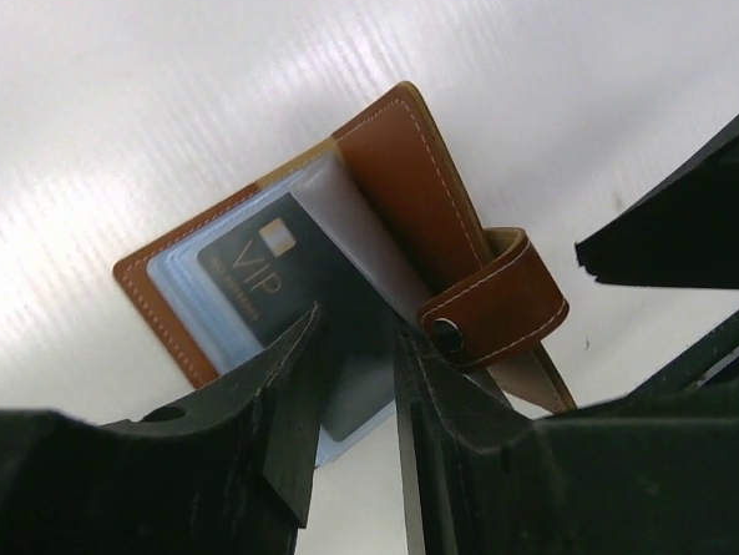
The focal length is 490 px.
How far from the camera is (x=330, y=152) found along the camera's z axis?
0.474 feet

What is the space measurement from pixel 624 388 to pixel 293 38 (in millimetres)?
215

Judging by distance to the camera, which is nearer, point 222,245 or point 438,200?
point 438,200

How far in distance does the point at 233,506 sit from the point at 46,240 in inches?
5.29

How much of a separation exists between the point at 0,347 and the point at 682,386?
0.295 meters

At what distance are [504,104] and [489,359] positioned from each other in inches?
5.01

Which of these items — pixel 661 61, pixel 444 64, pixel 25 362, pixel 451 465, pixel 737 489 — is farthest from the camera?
pixel 661 61

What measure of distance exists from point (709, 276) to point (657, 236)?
0.70 inches

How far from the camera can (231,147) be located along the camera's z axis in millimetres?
174

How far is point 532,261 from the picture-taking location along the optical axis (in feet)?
0.362

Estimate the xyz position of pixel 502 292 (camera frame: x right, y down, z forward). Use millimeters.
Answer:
(30, 3, 111)

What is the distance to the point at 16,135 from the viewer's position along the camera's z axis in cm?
15.7

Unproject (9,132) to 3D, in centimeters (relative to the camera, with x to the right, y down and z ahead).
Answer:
(-11.5, -4.6, 15.6)

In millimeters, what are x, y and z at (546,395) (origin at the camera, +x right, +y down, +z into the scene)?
(50, 34, 138)

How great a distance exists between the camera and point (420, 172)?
0.415ft

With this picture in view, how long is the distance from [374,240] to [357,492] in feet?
0.386

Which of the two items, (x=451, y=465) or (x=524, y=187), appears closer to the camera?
(x=451, y=465)

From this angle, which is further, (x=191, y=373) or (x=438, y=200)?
(x=191, y=373)

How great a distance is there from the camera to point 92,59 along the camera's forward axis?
0.526 ft

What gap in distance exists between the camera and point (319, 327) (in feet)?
0.481

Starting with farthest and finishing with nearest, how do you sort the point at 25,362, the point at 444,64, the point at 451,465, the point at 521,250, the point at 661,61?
1. the point at 661,61
2. the point at 444,64
3. the point at 25,362
4. the point at 521,250
5. the point at 451,465

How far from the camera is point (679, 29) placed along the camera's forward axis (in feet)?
0.732

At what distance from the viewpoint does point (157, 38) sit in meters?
0.165
